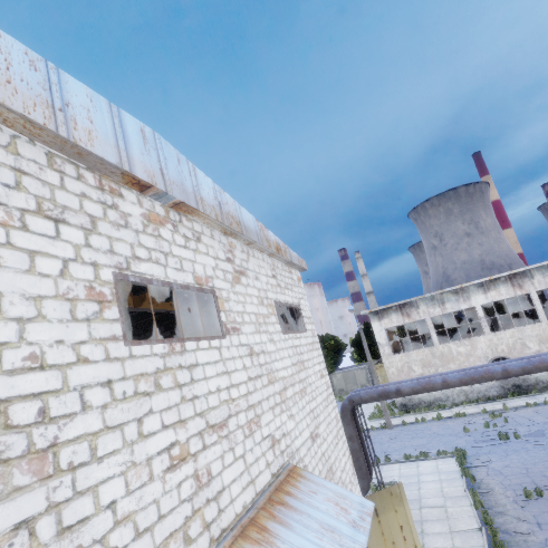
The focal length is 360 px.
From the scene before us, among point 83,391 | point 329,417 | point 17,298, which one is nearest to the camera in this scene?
point 17,298

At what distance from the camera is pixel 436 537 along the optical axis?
43.3ft

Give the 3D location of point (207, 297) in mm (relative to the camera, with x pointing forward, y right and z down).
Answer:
(7470, -1445, 513)

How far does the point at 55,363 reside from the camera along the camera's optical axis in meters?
3.51

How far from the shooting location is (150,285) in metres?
5.53

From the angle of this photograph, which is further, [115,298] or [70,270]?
[115,298]

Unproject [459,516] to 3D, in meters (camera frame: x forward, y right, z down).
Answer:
(14.33, 7.38, 9.76)

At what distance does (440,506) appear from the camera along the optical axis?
50.3ft

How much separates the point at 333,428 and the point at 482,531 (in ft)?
21.7

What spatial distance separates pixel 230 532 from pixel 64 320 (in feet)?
13.4

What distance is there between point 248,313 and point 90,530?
18.8ft

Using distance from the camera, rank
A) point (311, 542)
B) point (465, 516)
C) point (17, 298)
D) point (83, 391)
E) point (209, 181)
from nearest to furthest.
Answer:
point (17, 298) < point (83, 391) < point (311, 542) < point (209, 181) < point (465, 516)

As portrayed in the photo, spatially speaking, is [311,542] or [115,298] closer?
[115,298]

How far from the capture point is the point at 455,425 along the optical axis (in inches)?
1037

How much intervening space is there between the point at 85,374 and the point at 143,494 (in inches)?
63.3

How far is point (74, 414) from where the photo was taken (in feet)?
11.5

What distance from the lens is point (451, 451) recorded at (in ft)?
70.6

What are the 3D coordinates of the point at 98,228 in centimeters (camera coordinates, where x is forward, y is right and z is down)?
(478, -242, -62)

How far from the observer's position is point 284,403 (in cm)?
890

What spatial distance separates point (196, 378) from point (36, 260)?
3.07 m

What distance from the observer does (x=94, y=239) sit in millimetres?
4631

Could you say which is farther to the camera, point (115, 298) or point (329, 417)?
point (329, 417)

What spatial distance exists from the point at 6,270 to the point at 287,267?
10540 millimetres
